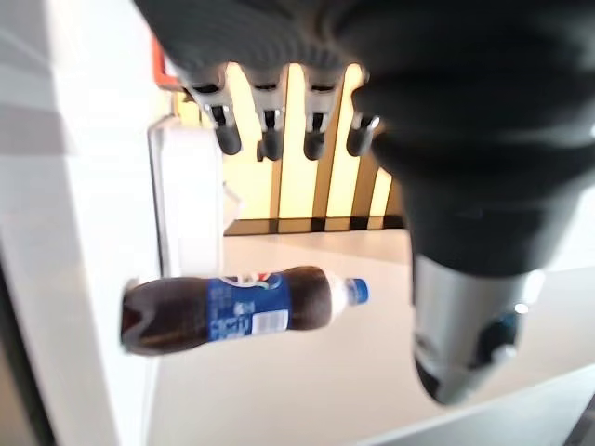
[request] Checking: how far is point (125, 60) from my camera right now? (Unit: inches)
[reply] Estimated at 10.6 in.
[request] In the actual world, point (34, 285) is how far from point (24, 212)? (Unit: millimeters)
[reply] Straight line: 42 mm.
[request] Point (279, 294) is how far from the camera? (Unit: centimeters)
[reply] Its depth is about 26.7 cm.
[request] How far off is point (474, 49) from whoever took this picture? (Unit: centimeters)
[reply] It's about 4.2 cm away.
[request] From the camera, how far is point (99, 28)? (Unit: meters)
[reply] About 0.199 m from the camera.
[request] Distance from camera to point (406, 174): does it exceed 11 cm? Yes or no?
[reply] no
